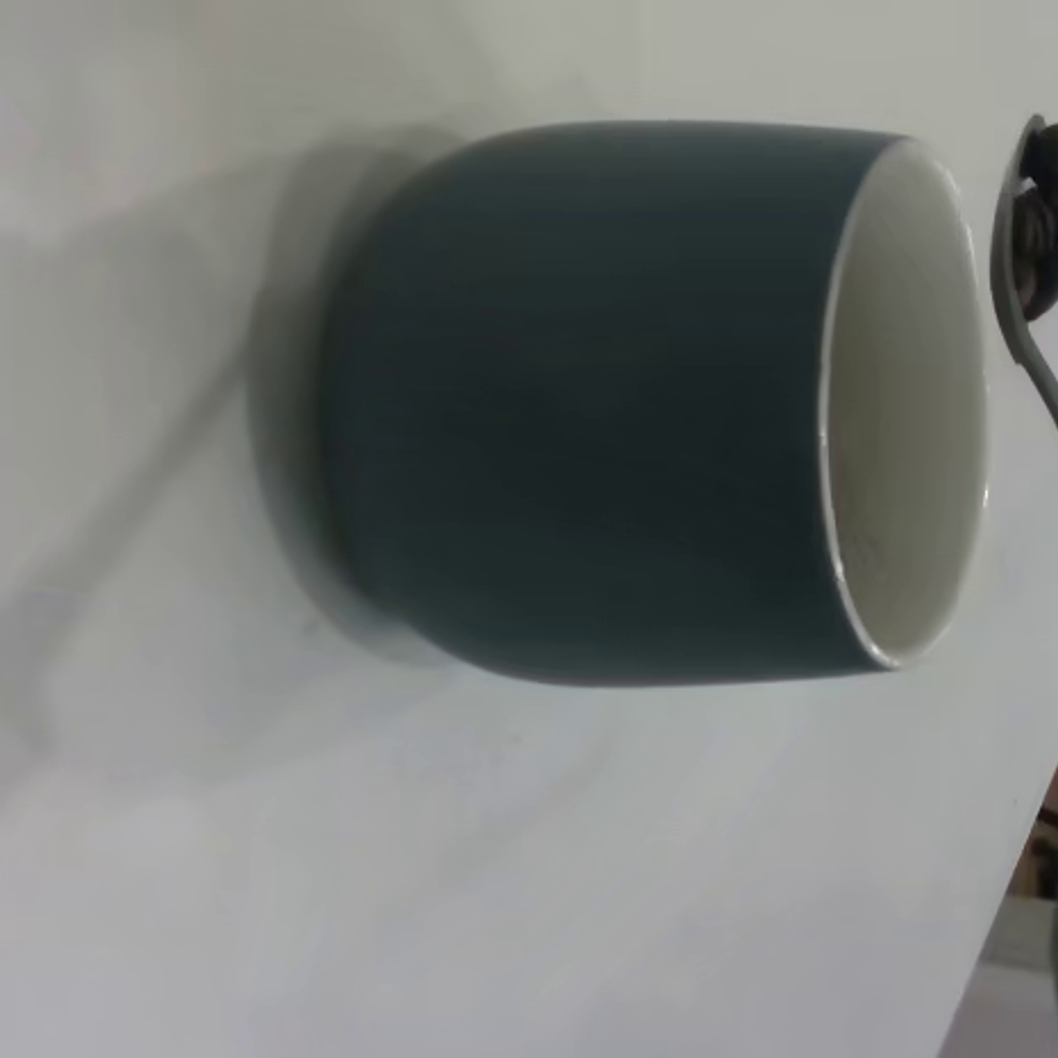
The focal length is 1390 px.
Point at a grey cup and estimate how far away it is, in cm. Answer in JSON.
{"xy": [602, 400], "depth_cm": 19.4}
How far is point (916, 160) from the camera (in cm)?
21.1
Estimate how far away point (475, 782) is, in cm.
27.1
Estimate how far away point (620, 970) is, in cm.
32.7
